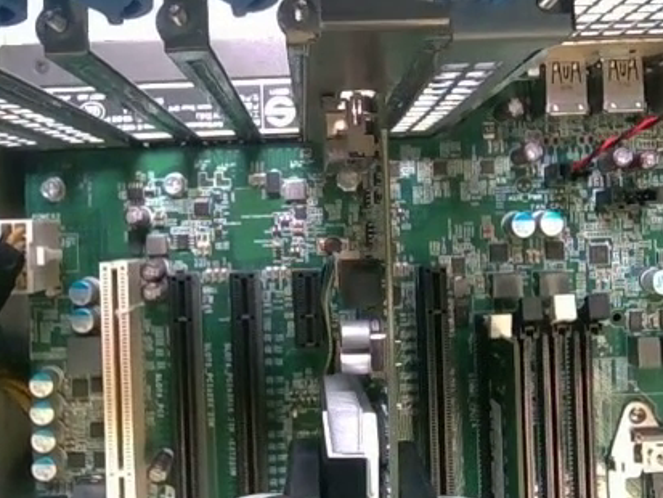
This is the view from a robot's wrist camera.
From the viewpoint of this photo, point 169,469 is 20.9 centimetres away.
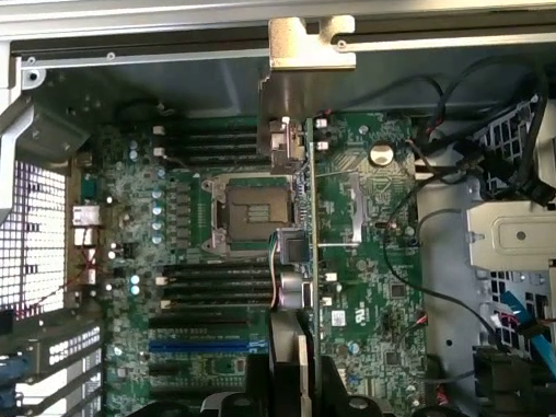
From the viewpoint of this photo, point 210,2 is 43.3 centimetres away.
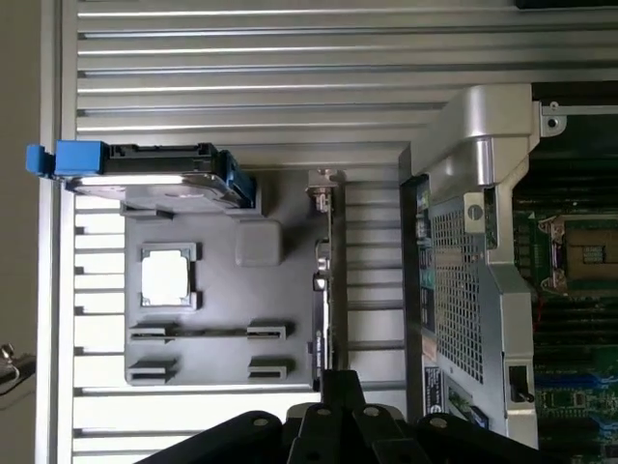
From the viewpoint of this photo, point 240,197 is 31.0 centimetres away.
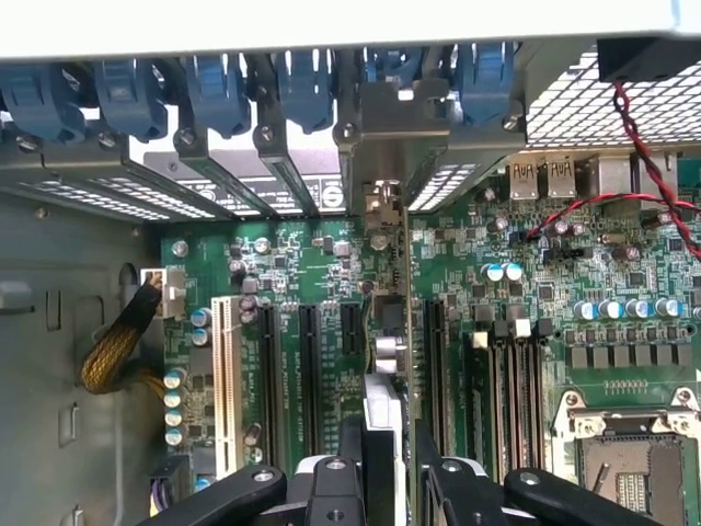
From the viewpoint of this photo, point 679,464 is 21.1 centimetres away.
